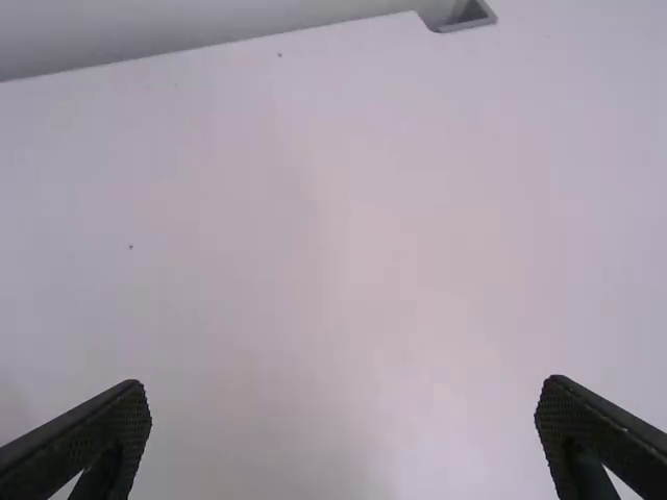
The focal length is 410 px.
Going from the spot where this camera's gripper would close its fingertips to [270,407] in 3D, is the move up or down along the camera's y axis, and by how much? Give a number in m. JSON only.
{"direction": "down", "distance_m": 0.036}

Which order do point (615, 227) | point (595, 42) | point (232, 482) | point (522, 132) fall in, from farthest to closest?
point (595, 42)
point (522, 132)
point (615, 227)
point (232, 482)

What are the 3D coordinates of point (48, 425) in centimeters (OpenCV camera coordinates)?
(-5.1, 3.0, 7.0)

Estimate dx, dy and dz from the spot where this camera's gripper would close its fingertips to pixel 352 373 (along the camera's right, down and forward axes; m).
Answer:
(0.005, 0.024, 0.103)

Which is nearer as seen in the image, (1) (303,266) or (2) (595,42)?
(1) (303,266)

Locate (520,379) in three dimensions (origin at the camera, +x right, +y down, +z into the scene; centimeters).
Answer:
(9.2, 6.5, 21.0)

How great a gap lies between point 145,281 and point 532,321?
0.676 ft

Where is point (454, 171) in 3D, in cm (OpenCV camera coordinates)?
(7.2, -5.3, 26.1)

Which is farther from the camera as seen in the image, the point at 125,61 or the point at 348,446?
the point at 125,61

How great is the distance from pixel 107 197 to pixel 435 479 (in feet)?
0.71

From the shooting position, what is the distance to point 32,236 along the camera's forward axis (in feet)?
0.66

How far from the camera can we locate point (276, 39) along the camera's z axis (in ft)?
0.95

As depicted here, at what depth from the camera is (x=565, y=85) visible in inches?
12.38

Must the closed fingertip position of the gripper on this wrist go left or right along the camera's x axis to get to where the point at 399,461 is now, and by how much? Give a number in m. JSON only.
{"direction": "right", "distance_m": 0.026}

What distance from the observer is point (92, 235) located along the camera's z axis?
0.21m

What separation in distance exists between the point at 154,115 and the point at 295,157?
0.09 meters

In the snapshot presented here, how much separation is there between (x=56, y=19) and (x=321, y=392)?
26.8 centimetres

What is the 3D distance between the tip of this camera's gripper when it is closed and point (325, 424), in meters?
0.10

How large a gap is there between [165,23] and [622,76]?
1.164 ft

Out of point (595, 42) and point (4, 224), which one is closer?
point (4, 224)

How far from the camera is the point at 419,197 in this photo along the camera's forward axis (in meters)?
0.25

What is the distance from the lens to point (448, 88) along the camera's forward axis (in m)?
0.29

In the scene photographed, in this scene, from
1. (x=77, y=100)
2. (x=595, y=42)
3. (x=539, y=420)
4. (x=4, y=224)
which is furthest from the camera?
(x=595, y=42)

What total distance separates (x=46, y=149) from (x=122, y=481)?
0.21 metres

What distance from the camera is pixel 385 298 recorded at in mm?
217

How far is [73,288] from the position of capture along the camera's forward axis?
0.20 m

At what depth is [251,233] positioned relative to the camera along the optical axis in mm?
221
